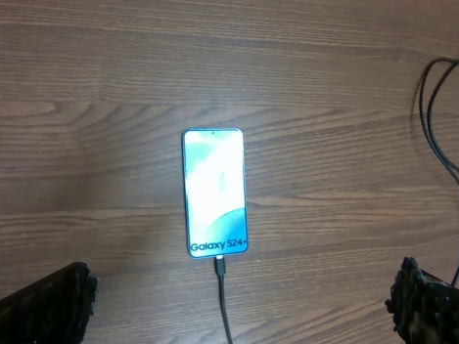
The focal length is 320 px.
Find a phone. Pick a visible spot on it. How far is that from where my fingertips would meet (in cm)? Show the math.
Where the fingertips would meet: pixel (245, 281), depth ≈ 9.5 cm
Phone: pixel (211, 145), depth ≈ 39.9 cm
Ahead = object depth - fingertip depth = 39.9 - 9.5 = 30.4 cm
Right of the fingertips ≈ -4.5 cm
Down from the fingertips ≈ -6.3 cm
Straight-line distance = sqrt(ahead^2 + right^2 + down^2) = sqrt(30.4^2 + (-4.5)^2 + (-6.3)^2) = 31.4 cm
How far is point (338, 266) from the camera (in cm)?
45.4
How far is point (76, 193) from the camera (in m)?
0.36
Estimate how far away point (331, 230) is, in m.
0.45
